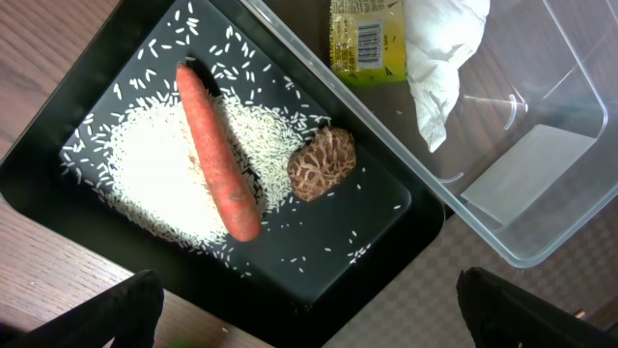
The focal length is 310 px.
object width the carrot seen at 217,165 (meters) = 0.023
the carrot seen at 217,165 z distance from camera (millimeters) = 222
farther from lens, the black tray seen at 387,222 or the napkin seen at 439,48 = black tray
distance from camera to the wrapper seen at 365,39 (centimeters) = 20.9
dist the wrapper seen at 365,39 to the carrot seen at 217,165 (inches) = 5.2
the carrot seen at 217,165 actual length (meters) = 0.132
